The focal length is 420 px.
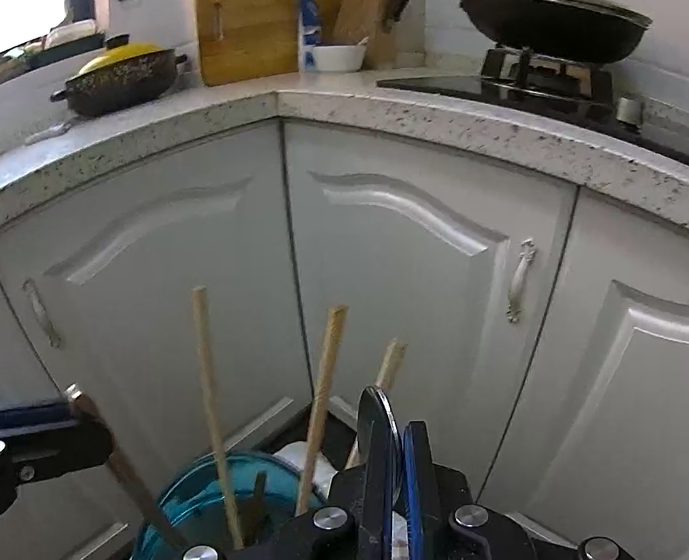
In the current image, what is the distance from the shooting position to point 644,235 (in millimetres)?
316

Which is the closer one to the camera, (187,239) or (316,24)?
(187,239)

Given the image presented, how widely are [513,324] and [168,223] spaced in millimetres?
485

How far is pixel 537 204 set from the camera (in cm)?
39.2

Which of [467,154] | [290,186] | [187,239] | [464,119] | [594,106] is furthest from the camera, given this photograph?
[290,186]

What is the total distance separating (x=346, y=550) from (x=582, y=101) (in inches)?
25.63

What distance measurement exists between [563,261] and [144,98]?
0.803m

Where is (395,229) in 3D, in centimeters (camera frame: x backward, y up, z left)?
(-55.8, 6.8, -6.7)

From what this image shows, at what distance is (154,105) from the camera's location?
64.3 cm

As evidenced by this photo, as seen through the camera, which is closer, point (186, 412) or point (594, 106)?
point (594, 106)

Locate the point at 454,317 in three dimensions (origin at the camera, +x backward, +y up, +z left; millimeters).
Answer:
(-546, -50, -148)

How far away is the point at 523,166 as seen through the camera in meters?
0.385

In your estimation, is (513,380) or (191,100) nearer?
(513,380)

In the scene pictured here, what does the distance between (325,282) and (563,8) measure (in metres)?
0.590

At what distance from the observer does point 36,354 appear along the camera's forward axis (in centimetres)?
45.5

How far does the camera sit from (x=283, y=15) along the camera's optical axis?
79.9cm

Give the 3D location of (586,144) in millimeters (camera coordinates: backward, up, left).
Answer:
(-308, 127, -207)

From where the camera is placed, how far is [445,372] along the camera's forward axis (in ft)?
1.988

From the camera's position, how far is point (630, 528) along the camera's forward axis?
0.438 meters

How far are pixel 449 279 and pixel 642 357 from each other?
0.852 feet

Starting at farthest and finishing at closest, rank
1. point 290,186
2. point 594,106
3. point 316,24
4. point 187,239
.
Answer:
1. point 316,24
2. point 290,186
3. point 187,239
4. point 594,106

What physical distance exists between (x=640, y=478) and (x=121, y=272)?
30.22 inches

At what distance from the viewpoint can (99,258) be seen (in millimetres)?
493
